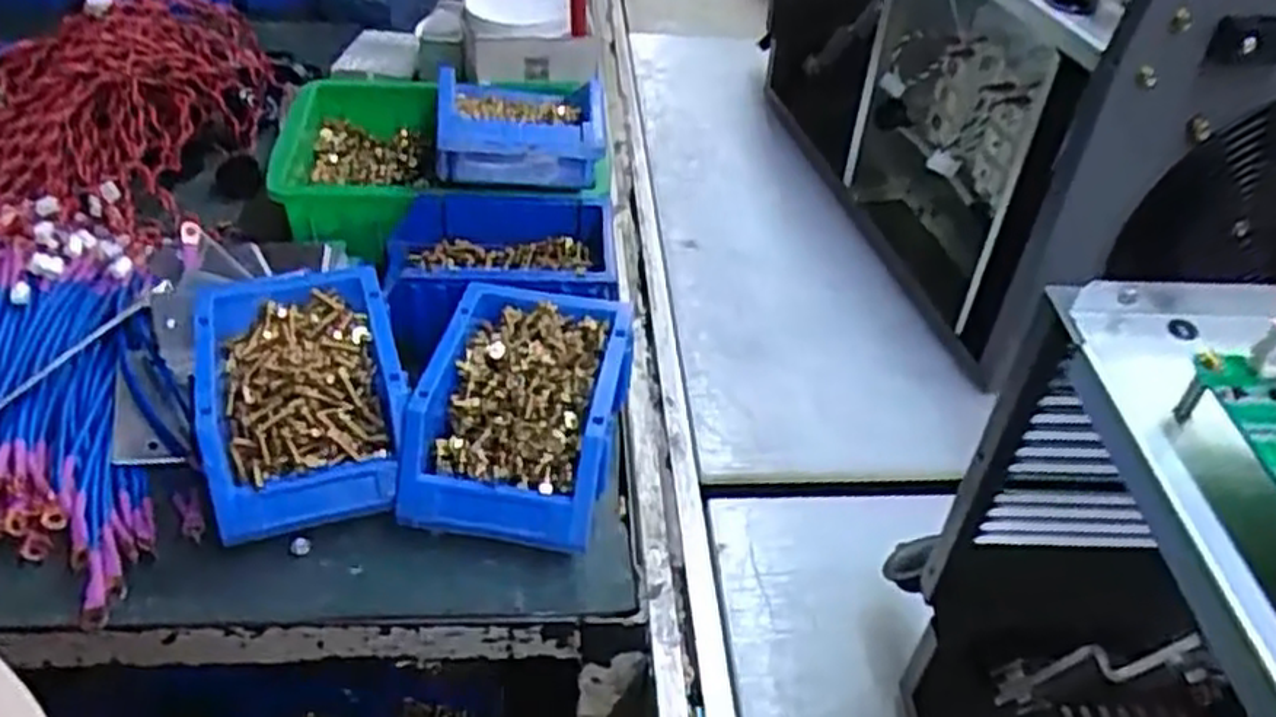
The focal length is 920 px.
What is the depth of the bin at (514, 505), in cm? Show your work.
Edges: (534, 291), (492, 539)
Physical span: about 14.8 cm
Span in the image = sqrt((534 - 492)^2 + (539 - 291)^2) = 252 px
Depth = focal length * physical span / span in the image = 920 * 14.8 / 252 = 54.0 cm
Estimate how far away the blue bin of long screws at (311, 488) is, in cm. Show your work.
Edges: (301, 271), (301, 530)
Physical span: about 15.1 cm
Span in the image = 530 - 271 = 259 px
Depth = focal length * physical span / span in the image = 920 * 15.1 / 259 = 53.6 cm
